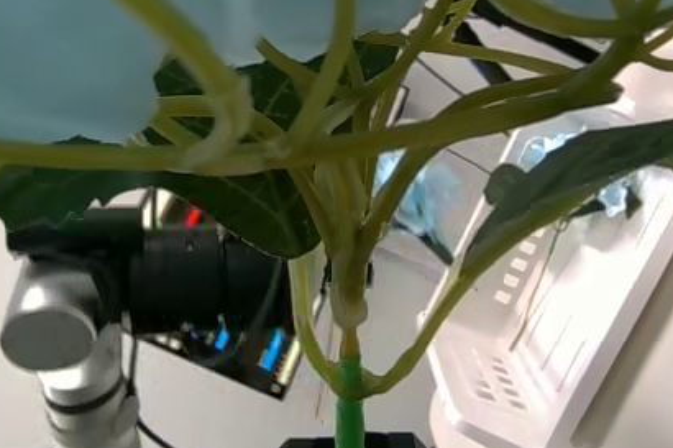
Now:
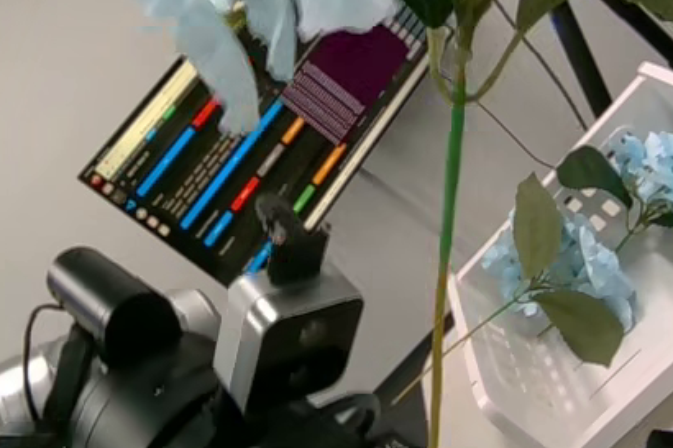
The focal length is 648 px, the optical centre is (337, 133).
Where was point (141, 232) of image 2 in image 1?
[158, 354]
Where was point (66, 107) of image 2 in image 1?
hidden
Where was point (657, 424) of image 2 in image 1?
[611, 397]
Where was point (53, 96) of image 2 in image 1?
hidden
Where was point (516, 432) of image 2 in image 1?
[490, 438]
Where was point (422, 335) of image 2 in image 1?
hidden
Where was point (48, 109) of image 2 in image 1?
hidden
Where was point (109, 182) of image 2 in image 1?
hidden
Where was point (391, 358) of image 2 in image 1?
hidden
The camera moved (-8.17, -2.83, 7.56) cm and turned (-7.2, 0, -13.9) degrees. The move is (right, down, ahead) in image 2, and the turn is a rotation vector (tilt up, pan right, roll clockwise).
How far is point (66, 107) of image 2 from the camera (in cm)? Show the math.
In image 1: hidden, so can't triangulate
Estimated depth ≈ 224.1 cm
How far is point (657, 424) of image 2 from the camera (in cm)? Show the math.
In image 1: (611, 397)
Lens distortion: small
Without the rotation = (611, 397) rotated by (7.2, 0, 13.9) degrees = (540, 361)
Disparity in x = 540 − 657 = -117 px
Pixels from centre = 540 − 337 = 203 px
Depth = (focal length × move right − pixels from centre × move ahead) ÷ disparity = (648 × (-8.17) − 203 × 7.56) ÷ (-117) = (-5294.16 − 1534.68) ÷ (-117) = -6828.84 ÷ (-117) = 58.4 cm
